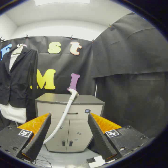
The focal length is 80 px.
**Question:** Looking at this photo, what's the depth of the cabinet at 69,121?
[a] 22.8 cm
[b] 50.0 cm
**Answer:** b

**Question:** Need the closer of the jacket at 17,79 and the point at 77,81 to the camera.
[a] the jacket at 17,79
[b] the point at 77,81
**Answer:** a

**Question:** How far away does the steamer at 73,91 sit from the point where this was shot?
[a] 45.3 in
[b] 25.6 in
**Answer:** b

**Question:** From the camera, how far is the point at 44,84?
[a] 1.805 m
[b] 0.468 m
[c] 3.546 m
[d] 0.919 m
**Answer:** d

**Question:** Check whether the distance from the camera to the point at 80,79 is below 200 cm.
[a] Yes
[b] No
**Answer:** a

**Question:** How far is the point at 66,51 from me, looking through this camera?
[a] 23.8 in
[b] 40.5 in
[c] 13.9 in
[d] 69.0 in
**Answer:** b

